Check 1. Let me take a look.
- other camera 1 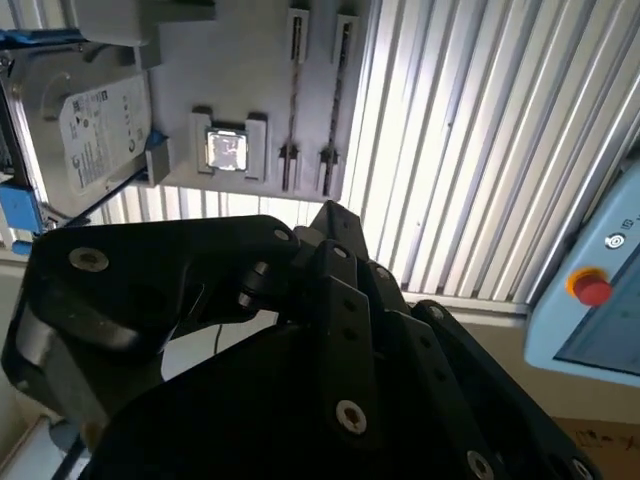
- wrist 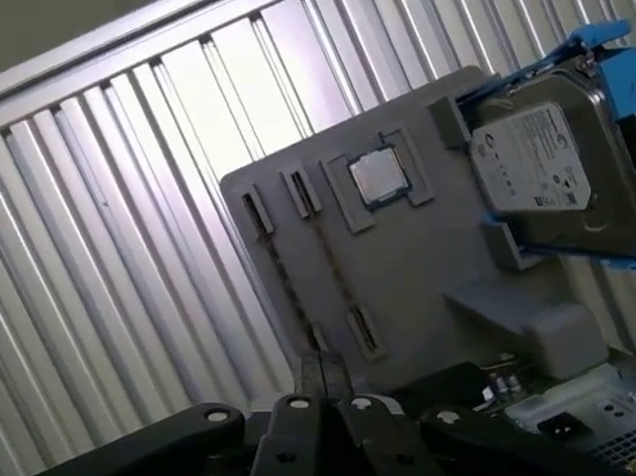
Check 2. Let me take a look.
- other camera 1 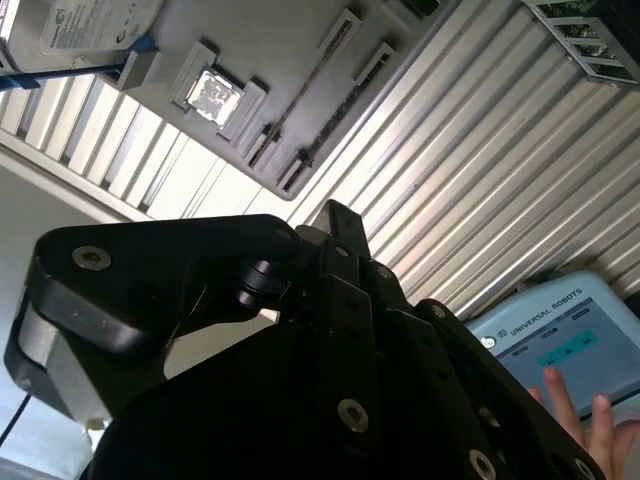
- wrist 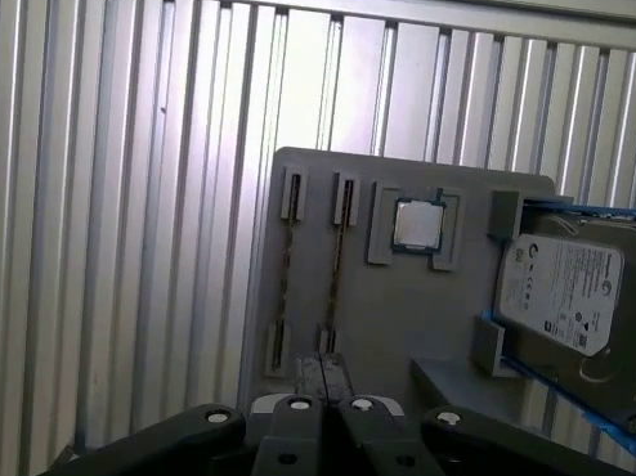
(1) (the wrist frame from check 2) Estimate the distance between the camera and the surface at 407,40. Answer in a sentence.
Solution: It's roughly 362 mm from the lens.
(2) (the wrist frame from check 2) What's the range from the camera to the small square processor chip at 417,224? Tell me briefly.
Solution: Around 357 mm.
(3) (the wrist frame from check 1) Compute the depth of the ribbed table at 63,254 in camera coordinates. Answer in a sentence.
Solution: It's 355 mm away.
